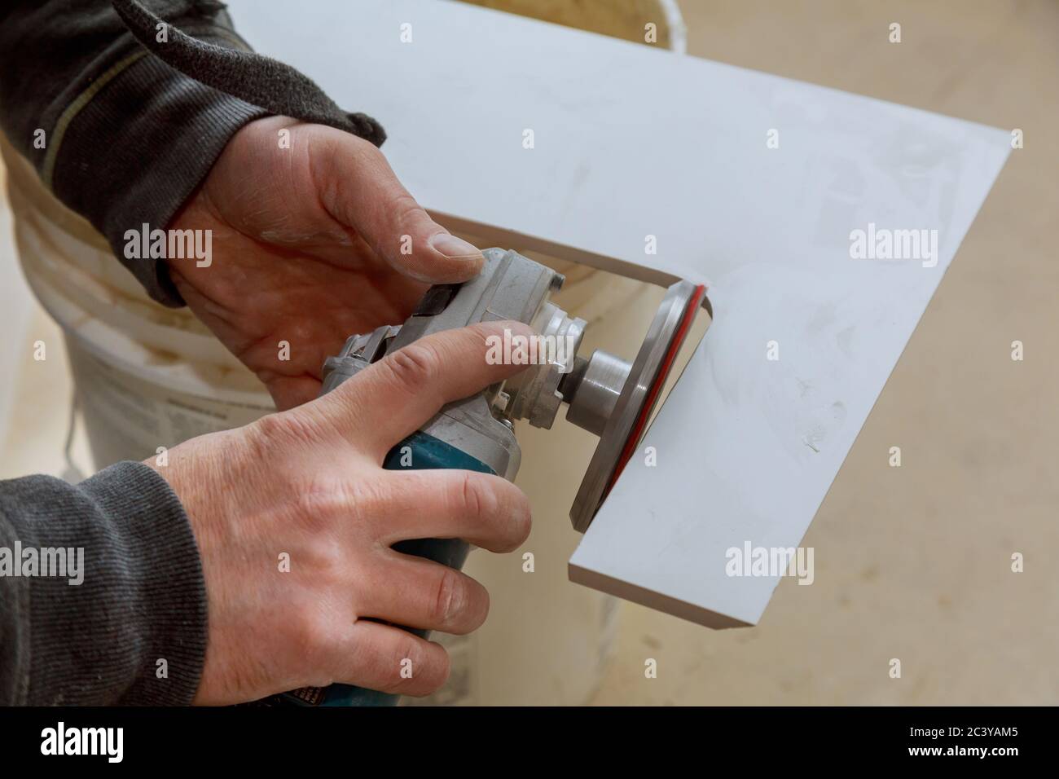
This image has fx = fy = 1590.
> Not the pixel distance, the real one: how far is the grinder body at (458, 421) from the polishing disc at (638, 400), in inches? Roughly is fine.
3 in.
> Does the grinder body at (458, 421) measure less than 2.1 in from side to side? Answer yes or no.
No.
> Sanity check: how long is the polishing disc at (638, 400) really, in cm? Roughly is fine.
10 cm.
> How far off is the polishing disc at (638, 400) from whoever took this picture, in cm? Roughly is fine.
61 cm.
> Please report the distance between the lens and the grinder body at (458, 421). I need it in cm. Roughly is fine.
61 cm.
